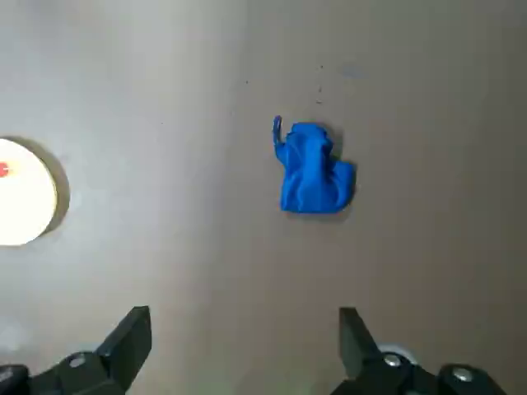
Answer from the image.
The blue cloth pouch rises 36 mm from the table.
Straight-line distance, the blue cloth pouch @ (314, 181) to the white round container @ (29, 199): 491 mm.
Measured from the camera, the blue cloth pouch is 505 mm away.
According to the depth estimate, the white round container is 549 mm from the camera.
